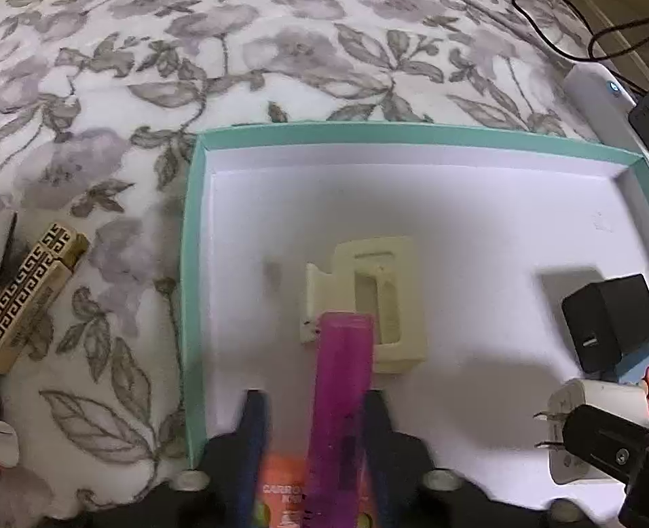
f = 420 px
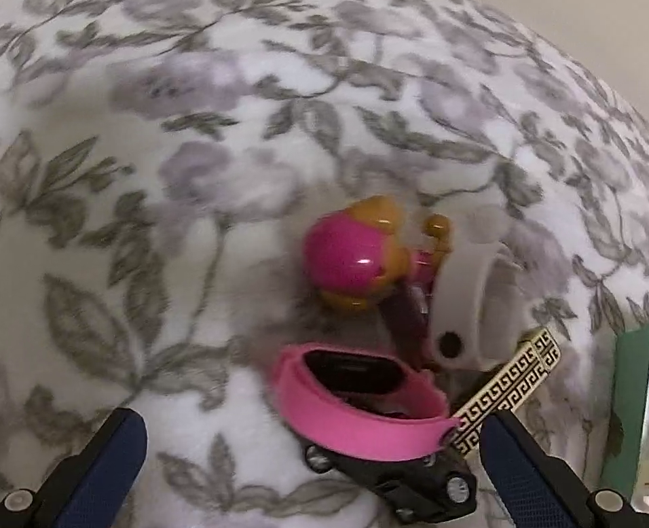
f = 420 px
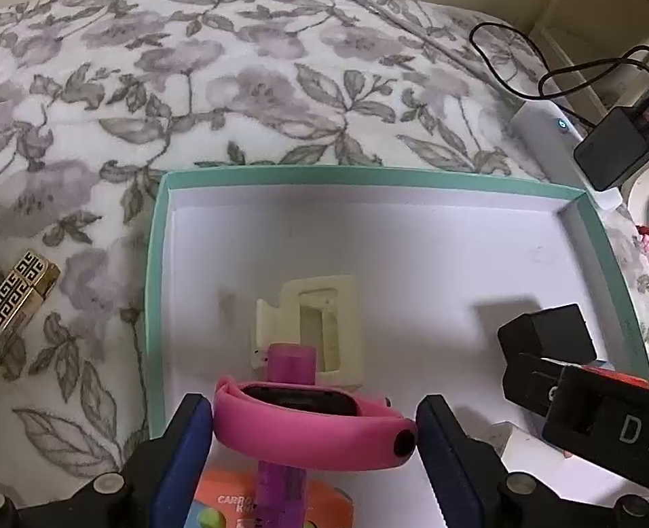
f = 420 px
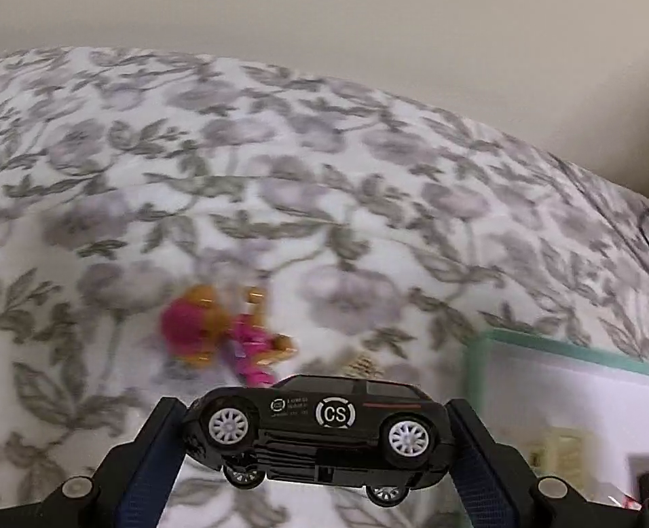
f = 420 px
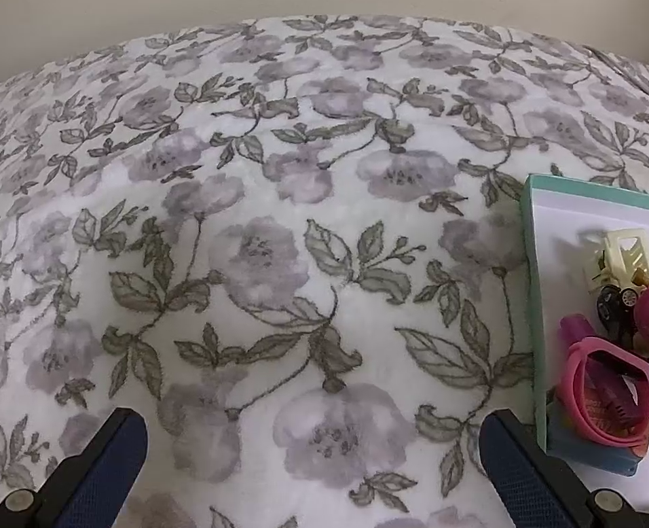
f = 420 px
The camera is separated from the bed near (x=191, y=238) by 29.5 cm.
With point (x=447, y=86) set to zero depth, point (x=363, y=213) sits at -7.4 cm.
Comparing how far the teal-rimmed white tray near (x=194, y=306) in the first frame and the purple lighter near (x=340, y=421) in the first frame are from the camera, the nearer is the purple lighter.
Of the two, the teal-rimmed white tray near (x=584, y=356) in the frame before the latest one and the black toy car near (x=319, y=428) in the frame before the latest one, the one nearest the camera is the black toy car.
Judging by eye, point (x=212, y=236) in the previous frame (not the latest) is 29.5 cm from the camera.
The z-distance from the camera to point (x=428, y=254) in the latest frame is 26.9 cm.
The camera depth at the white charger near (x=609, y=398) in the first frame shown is 13.0 cm.
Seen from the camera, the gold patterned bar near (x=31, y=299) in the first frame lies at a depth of 15.6 cm.
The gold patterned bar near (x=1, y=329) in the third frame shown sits 15.7 cm from the camera.
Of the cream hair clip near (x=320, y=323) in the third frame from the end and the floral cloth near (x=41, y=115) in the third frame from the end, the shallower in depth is the cream hair clip.
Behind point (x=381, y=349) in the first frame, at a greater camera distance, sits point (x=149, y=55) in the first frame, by 9.6 cm.
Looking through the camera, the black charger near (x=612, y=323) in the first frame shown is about 16.4 cm away.
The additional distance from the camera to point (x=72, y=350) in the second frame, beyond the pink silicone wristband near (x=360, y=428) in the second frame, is 2.1 cm.
